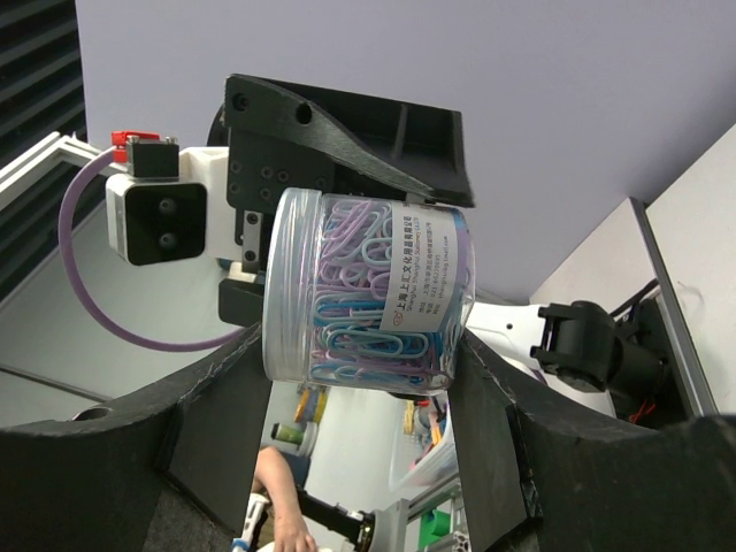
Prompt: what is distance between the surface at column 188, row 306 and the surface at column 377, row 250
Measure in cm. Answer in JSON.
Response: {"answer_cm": 281.1}

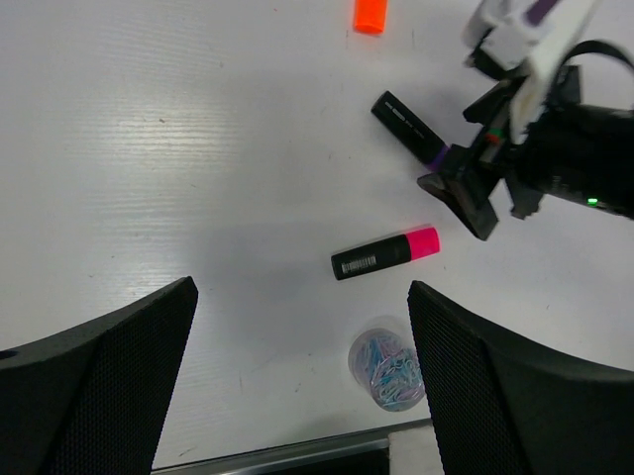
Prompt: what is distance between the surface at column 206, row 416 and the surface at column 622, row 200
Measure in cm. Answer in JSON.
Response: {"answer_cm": 34.9}

